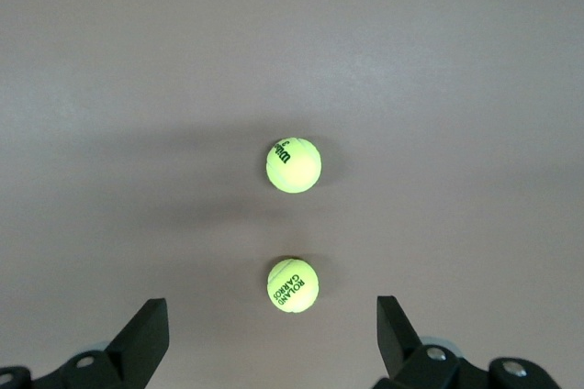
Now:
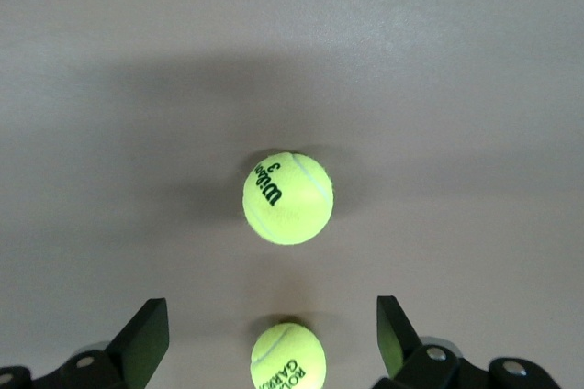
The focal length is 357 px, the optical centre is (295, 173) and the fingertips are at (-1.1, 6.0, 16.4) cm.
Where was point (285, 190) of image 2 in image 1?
[291, 154]
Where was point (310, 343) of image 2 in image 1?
[308, 268]
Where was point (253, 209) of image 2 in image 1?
[274, 166]
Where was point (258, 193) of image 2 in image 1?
[276, 157]
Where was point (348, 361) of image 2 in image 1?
[335, 292]
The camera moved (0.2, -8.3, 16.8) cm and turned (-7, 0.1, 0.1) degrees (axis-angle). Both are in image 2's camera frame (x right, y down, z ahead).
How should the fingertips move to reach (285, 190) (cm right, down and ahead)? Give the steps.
In image 1: (291, 154)
Lens distortion: small
Corrected for the turn = (291, 154) rotated by (7, -0.1, -0.1) degrees = (290, 110)
Parallax in y = 110 - 190 = -80 px
Pixels from centre = 110 - 173 = -63 px
Depth = (focal length * move down - pixels from centre * move ahead) / parallax = (357 * (-8.3) - (-63) * 16.8) / (-80) = (-2963.1 - (-1058.4)) / (-80) = -1904.7 / (-80) = 23.8 cm
Right of the camera = (x - centre x) * depth / focal length = (285 - 295) * 23.8 / 357 = -0.7 cm
Down from the camera = (y - centre y) * depth / focal length = (190 - 173) * 23.8 / 357 = 1.1 cm
From the fingertips = (right, down, depth) - fingertips = (-0.7, 1.1, 23.8) - (-1.1, 6.0, 16.4) = (0.4, -4.9, 7.4) cm
Between the fingers? no
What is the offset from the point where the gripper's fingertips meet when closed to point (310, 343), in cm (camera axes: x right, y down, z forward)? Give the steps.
In image 1: (308, 268)
Lens distortion: small
Corrected for the turn = (308, 268) rotated by (7, -0.1, -0.1) degrees = (307, 223)
Parallax in y = 223 - 343 = -120 px
Pixels from centre = 223 - 173 = 50 px
Depth = (focal length * move down - pixels from centre * move ahead) / parallax = (357 * (-8.3) - 50 * 16.8) / (-120) = (-2963.1 - 840) / (-120) = -3803.1 / (-120) = 31.7 cm
Right of the camera = (x - centre x) * depth / focal length = (310 - 295) * 31.7 / 357 = 1.3 cm
Down from the camera = (y - centre y) * depth / focal length = (343 - 173) * 31.7 / 357 = 15.1 cm
From the fingertips = (right, down, depth) - fingertips = (1.3, 15.1, 31.7) - (-1.1, 6.0, 16.4) = (2.4, 9.1, 15.3) cm
Between the fingers? no
